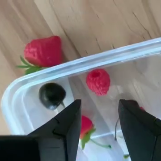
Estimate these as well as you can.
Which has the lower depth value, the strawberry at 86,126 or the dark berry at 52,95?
The dark berry is in front.

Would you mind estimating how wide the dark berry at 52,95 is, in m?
Around 0.024 meters across.

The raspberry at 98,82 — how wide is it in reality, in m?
I'd say 0.022 meters.

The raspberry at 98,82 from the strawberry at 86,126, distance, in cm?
5.3 centimeters or so.

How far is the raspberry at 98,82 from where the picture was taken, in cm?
The raspberry at 98,82 sits about 12.8 centimeters away.

